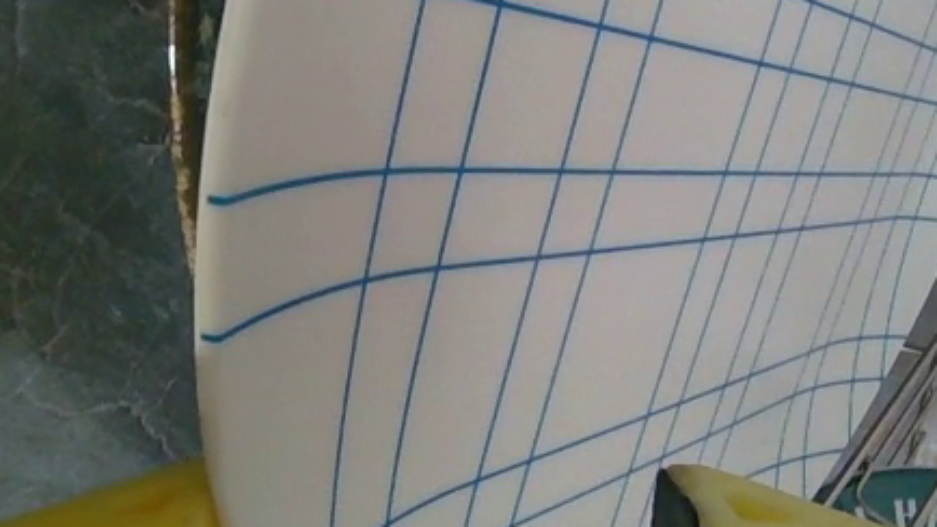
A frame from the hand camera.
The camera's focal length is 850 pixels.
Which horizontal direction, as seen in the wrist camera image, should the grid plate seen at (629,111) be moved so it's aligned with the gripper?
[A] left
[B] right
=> A
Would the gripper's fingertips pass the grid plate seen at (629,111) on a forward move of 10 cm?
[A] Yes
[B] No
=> A
